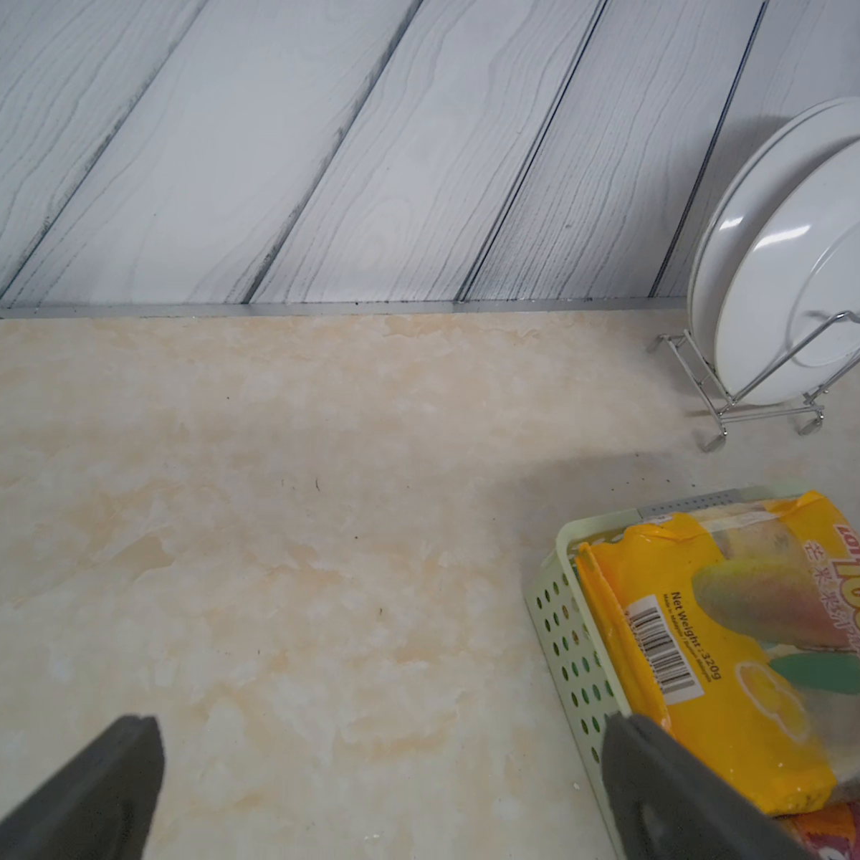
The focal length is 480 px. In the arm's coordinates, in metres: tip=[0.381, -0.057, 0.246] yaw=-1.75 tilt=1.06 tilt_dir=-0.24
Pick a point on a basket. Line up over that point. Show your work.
Basket: at (559, 610)
Going straight down, the gripper lands at: (324, 775)
Gap right in the picture ≈ 0.145 m
Gap up in the picture ≈ 0.083 m
Picture right, in the arm's axes = (cos(yaw), sin(yaw)) = (cos(-1.75), sin(-1.75)) = (-0.178, -0.984)
Picture up, in the arm's axes = (-sin(yaw), cos(yaw)) = (0.984, -0.178)
Move = gap right × picture right + gap up × picture up = 0.145 × (-0.178, -0.984) + 0.083 × (0.984, -0.178) = (0.056, -0.157) m
Target = tip + move = (0.381, -0.057) + (0.056, -0.157) = (0.437, -0.214) m
Distance to move = √(0.056² + (-0.157)²) = 0.167 m
Lined up to begin with (within 0.02 m)? 0.167 ≥ 0.02, so no
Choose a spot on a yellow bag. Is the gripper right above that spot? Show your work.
Yellow bag: at (764, 637)
Going straight down, the gripper lands at: (324, 775)
Gap right in the picture ≈ 0.218 m
Gap up in the picture ≈ 0.053 m
Picture right, in the arm's axes = (cos(yaw), sin(yaw)) = (cos(-1.75), sin(-1.75)) = (-0.178, -0.984)
Picture up, in the arm's axes = (-sin(yaw), cos(yaw)) = (0.984, -0.178)
Move = gap right × picture right + gap up × picture up = 0.218 × (-0.178, -0.984) + 0.053 × (0.984, -0.178) = (0.013, -0.224) m
Target = tip + move = (0.381, -0.057) + (0.013, -0.224) = (0.394, -0.281) m
Distance to move = √(0.013² + (-0.224)²) = 0.224 m
Lined up (within 0.02 m)? 0.224 ≥ 0.02, so no
